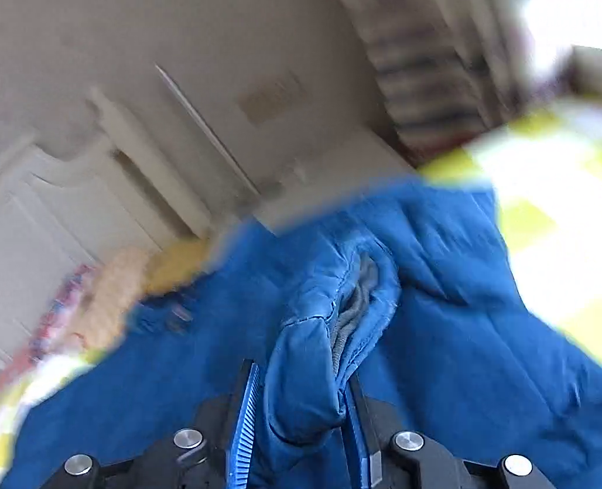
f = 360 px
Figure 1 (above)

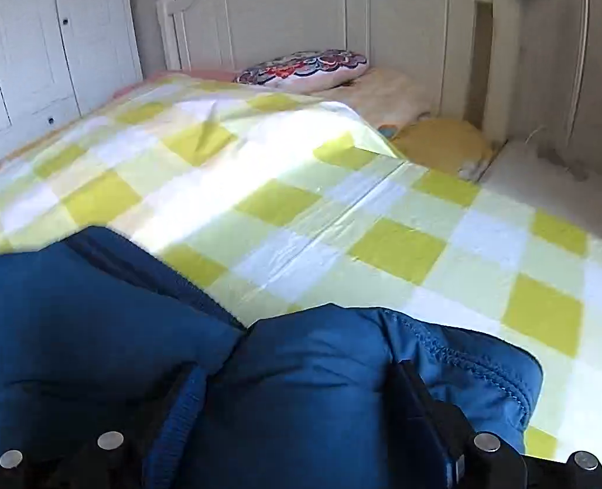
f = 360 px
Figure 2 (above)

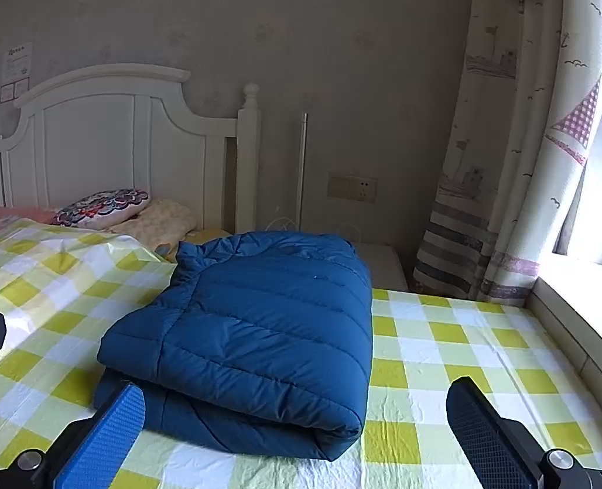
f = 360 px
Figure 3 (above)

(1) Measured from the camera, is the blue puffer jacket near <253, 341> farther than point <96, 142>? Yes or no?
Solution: no
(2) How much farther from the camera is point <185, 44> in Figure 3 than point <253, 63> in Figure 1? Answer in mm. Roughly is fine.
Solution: 334 mm
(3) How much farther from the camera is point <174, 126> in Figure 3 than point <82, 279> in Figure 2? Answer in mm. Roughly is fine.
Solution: 1188 mm
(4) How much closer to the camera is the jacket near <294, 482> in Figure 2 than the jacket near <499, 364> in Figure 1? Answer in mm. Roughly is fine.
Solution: 49 mm
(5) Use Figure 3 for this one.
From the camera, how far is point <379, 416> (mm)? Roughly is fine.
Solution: 353 mm
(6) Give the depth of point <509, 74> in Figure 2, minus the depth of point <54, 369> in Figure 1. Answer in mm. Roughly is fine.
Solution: 316 mm
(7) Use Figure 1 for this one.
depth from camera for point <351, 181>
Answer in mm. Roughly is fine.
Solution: 798 mm
